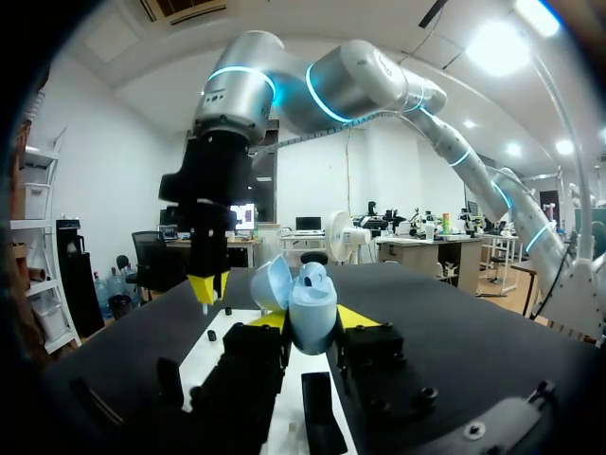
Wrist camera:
depth check: point (329, 172) vs point (189, 369), which is farther point (329, 172)
Could you work out the distance between point (329, 172) and point (325, 360)? about 2.78 meters
how far away is point (347, 303) from the camera in this shot about 0.35 meters
camera to point (325, 360) distance pls about 0.18 meters
Any idea how far point (189, 369) is from point (310, 202)? about 2.69 meters
